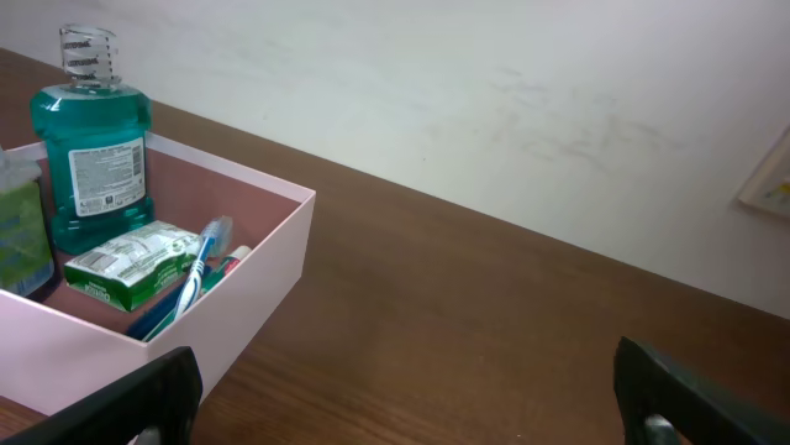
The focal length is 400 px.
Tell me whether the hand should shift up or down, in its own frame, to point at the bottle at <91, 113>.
In the gripper frame, the vertical direction toward the bottle at <91, 113> is up.
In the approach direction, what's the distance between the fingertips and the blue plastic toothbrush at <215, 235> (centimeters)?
About 23.2 centimeters, forward only.
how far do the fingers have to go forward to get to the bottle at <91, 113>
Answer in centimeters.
The bottle at <91, 113>: 21.7 centimeters.
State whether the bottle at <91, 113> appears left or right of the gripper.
Easy: left.
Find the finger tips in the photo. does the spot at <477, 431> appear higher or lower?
The spot at <477, 431> is lower in the photo.
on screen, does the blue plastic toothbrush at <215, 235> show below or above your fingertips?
In the shot, the blue plastic toothbrush at <215, 235> is above the fingertips.
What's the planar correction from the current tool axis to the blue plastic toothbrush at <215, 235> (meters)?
The gripper should go 0.152 meters to the left and 0.081 meters down.
